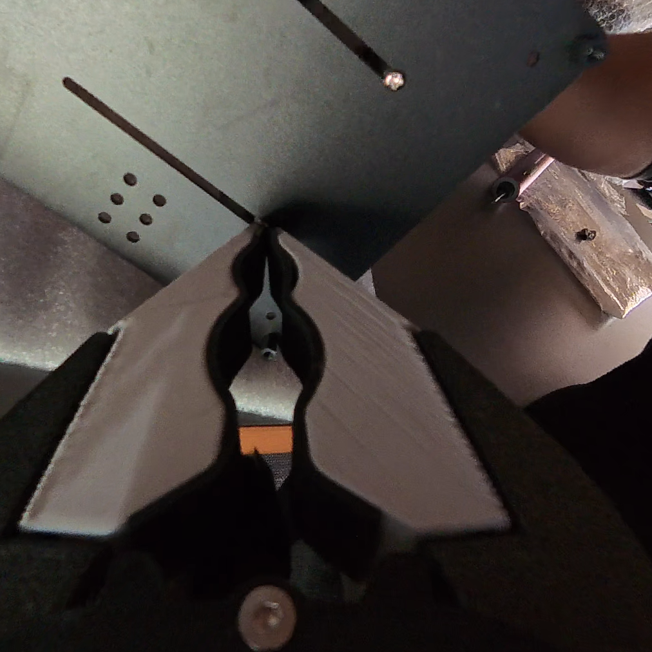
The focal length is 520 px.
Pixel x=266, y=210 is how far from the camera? Roughly 6.1in from the viewpoint.
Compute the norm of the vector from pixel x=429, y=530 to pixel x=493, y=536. Best guess: 0.3in.
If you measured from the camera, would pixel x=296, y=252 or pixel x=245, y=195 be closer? Pixel x=296, y=252 is closer to the camera.
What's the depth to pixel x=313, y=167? I'd say 5.8in.
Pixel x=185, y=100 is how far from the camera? The depth is 5.4in.
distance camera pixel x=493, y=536 Looks like 2.7in.
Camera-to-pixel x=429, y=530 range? I'd estimate 2.7in.
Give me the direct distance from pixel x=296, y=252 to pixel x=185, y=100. roughly 2.3in
